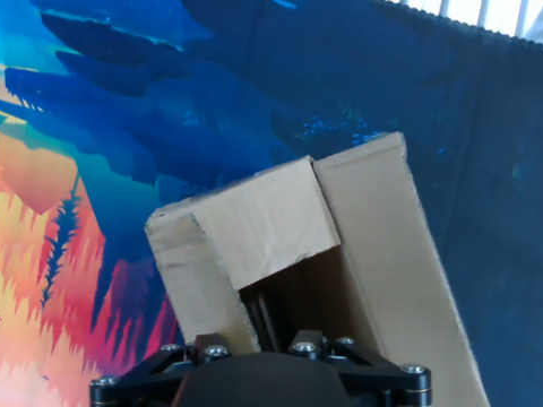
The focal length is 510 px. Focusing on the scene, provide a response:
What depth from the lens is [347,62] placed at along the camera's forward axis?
1.533ft

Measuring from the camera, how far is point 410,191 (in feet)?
0.884

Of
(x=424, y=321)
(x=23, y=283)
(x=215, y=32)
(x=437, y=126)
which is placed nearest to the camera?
(x=424, y=321)

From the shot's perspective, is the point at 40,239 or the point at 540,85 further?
the point at 540,85

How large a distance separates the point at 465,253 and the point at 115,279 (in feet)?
1.042

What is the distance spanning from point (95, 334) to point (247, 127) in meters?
0.216

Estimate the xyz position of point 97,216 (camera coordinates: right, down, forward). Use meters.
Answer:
(-0.144, 0.011, 0.422)

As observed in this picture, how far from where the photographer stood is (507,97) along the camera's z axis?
49.5cm

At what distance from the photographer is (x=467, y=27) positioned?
490mm

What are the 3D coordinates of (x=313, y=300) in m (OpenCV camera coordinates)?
(0.036, 0.082, 0.432)

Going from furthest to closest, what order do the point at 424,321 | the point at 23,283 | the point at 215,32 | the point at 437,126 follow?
the point at 437,126, the point at 215,32, the point at 23,283, the point at 424,321

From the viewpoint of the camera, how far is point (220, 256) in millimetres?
289

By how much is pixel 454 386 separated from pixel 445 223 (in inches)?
8.90

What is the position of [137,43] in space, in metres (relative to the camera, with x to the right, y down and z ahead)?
(-0.113, -0.135, 0.433)

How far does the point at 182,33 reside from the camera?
440 millimetres

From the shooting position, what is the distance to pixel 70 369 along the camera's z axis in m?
0.415

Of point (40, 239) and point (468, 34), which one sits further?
point (468, 34)

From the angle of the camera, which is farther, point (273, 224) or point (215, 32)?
point (215, 32)

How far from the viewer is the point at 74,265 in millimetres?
418

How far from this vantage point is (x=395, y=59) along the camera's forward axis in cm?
47.6

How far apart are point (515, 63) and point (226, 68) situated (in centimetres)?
27.7

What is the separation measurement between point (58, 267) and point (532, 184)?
438 millimetres

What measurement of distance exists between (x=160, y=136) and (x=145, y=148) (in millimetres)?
16
